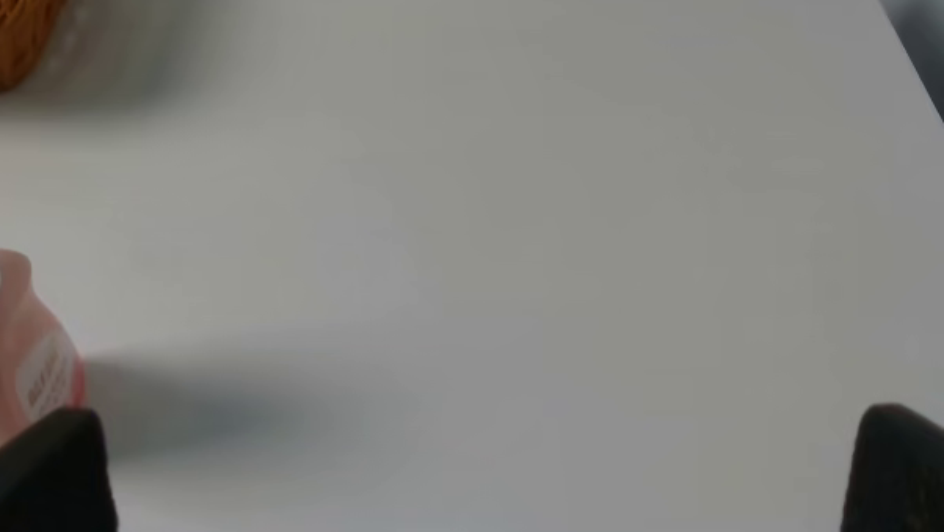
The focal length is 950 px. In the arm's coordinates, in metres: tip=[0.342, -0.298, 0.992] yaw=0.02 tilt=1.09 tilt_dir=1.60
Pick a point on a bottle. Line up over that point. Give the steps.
Bottle: at (11, 368)
Going straight down, the gripper lands: below the picture
Gap right in the picture ~ -0.154 m
Gap up in the picture ~ 0.126 m
Picture right, in the arm's axes = (cos(yaw), sin(yaw)) = (cos(0.02), sin(0.02)) = (1.000, 0.020)
Picture up, in the arm's axes = (-sin(yaw), cos(yaw)) = (-0.020, 1.000)
Move = gap right * picture right + gap up * picture up = -0.154 * (1.000, 0.020) + 0.126 * (-0.020, 1.000) = (-0.157, 0.123) m
New position = tip + move = (0.342, -0.298) + (-0.157, 0.123) = (0.185, -0.175) m
Length of the move = sqrt((-0.157)**2 + 0.123**2) = 0.199 m
Lined up before moving (within 0.02 m)? 0.199 >= 0.02, so no
